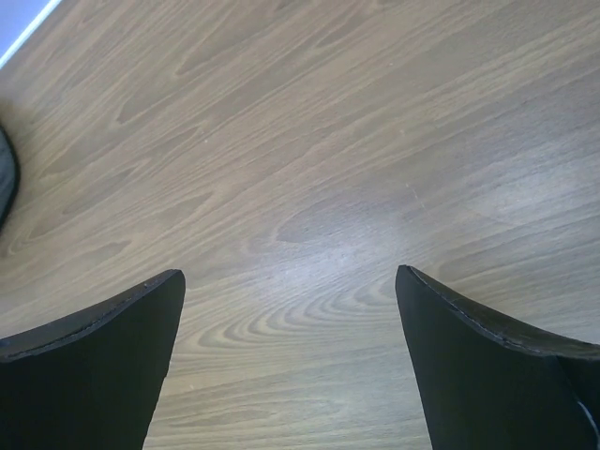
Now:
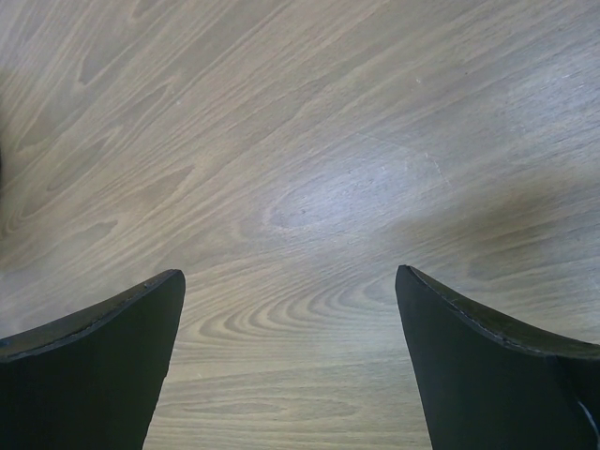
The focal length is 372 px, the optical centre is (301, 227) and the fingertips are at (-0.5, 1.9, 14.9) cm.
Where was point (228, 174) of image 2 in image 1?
[244, 199]
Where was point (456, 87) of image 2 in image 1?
[428, 137]
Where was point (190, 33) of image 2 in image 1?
[224, 89]
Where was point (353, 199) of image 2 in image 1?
[349, 219]
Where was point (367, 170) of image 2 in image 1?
[361, 196]
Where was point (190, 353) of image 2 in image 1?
[186, 365]
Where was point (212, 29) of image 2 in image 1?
[243, 87]
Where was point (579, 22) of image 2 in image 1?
[509, 99]
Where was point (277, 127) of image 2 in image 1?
[290, 162]
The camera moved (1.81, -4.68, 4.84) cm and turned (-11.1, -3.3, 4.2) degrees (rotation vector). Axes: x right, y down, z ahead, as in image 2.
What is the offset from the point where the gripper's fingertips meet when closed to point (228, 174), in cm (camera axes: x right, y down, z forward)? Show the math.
Match in image 1: (244, 199)
Lens distortion: small
With the camera's turn undone = (244, 199) rotated by (11.1, 3.3, -4.2) degrees = (260, 129)
Shift in y = 129 - 174 = -45 px
Pixels from centre = 129 - 227 = -98 px
Depth = (focal length * move down - pixels from centre * move ahead) / shift = (372 * (-4.68) - (-98) * 4.84) / (-45) = (-1740.96 - (-474.32)) / (-45) = -1266.64 / (-45) = 28.1 cm
Right of the camera = (x - centre x) * depth / focal length = (228 - 301) * 28.1 / 372 = -5.5 cm
Down from the camera = (y - centre y) * depth / focal length = (174 - 227) * 28.1 / 372 = -4.0 cm
From the fingertips = (right, down, depth) - fingertips = (-5.5, -4.0, 28.1) - (-0.5, 1.9, 14.9) = (-5.0, -5.9, 13.2) cm
Is that point where the fingertips would close? no
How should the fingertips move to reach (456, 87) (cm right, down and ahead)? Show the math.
Match in image 1: (428, 137)
Lens distortion: small
With the camera's turn undone = (428, 137) rotated by (11.1, 3.3, -4.2) degrees = (452, 42)
Shift in y = 42 - 87 = -45 px
Pixels from centre = 42 - 227 = -185 px
Depth = (focal length * move down - pixels from centre * move ahead) / shift = (372 * (-4.68) - (-185) * 4.84) / (-45) = (-1740.96 - (-895.4)) / (-45) = -845.56 / (-45) = 18.8 cm
Right of the camera = (x - centre x) * depth / focal length = (456 - 301) * 18.8 / 372 = 7.8 cm
Down from the camera = (y - centre y) * depth / focal length = (87 - 227) * 18.8 / 372 = -7.1 cm
From the fingertips = (right, down, depth) - fingertips = (7.8, -7.1, 18.8) - (-0.5, 1.9, 14.9) = (8.3, -9.0, 3.9) cm
Is that point where the fingertips would close? no
